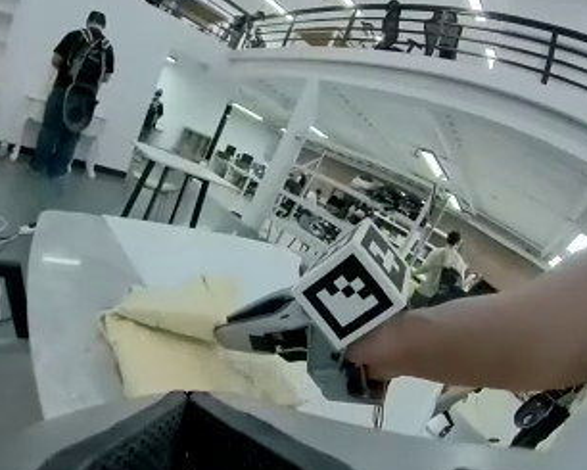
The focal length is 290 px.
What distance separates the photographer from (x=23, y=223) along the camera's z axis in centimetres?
139.1

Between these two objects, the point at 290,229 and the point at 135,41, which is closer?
the point at 135,41

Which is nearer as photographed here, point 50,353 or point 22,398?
point 50,353

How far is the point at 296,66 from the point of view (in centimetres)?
432.5

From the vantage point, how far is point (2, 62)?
1.825m

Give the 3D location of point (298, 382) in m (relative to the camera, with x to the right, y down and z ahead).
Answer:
(0.017, 0.219, 0.418)

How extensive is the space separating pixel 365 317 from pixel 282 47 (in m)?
5.619

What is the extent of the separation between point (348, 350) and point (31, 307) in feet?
1.147

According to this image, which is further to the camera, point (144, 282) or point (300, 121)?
point (300, 121)

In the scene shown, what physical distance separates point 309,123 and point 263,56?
1.713 metres

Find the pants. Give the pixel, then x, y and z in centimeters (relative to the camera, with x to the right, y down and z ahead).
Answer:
(171,330), at (-14.8, 12.4, 33.3)

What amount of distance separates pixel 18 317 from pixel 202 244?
1.568 ft

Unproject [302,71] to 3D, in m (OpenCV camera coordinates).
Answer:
(0.246, -2.441, 4.245)

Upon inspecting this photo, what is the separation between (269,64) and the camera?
4701mm

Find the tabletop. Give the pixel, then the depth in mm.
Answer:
(73, 265), 354 mm

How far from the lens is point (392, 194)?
345.8cm

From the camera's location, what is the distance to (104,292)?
0.347m

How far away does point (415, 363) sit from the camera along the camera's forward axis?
0.840 feet

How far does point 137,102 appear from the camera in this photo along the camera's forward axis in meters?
3.307
